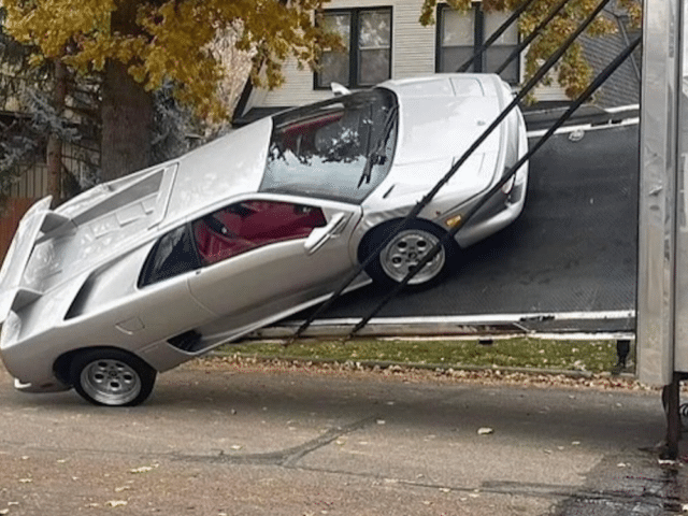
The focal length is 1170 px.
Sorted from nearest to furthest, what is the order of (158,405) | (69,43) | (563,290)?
(563,290)
(158,405)
(69,43)

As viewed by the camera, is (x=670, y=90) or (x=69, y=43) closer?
(x=670, y=90)

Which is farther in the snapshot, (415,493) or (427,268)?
(427,268)

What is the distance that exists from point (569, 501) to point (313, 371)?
6.26 meters

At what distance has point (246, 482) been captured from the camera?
287 inches

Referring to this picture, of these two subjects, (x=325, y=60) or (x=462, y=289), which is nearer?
(x=462, y=289)

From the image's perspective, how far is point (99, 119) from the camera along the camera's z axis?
22388 mm

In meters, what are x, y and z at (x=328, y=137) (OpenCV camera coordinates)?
(-0.13, -0.99, 9.56)

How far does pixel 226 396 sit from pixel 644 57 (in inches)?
205

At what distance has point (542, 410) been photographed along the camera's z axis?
1018 centimetres

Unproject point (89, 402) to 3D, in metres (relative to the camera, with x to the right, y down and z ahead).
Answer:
(-2.17, 1.24, 10.02)

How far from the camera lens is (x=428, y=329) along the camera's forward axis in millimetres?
8669

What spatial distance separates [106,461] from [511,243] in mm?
3437

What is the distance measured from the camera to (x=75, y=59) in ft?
43.3

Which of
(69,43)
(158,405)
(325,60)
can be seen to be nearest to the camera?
(158,405)

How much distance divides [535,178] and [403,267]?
5.04ft

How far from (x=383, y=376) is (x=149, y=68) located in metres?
4.20

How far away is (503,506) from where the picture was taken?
6784 mm

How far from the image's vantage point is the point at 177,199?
953 centimetres

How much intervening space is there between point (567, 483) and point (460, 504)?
0.91 m

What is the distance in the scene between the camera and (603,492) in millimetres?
7145

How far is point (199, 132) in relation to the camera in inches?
1058

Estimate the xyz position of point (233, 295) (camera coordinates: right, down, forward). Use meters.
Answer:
(-0.85, 0.29, 9.08)
